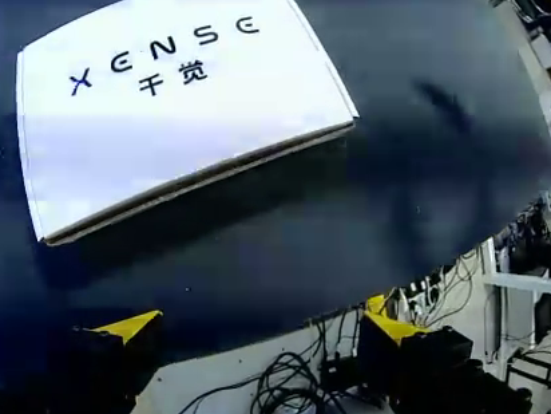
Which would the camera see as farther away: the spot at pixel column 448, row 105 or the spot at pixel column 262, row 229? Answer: Probably the spot at pixel column 448, row 105.
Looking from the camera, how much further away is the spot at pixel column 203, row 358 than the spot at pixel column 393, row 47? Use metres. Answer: 0.545 m more distance.
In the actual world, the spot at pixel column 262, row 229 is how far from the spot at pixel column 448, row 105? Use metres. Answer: Estimated: 0.228 m.
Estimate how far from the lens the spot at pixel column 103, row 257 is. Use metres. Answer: 0.157 m.
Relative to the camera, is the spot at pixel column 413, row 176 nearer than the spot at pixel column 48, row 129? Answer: nope
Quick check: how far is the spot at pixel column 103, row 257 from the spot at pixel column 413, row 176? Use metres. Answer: Around 0.242 m, point to point.
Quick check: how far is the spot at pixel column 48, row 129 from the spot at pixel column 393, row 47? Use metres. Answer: I'd say 0.288 m.
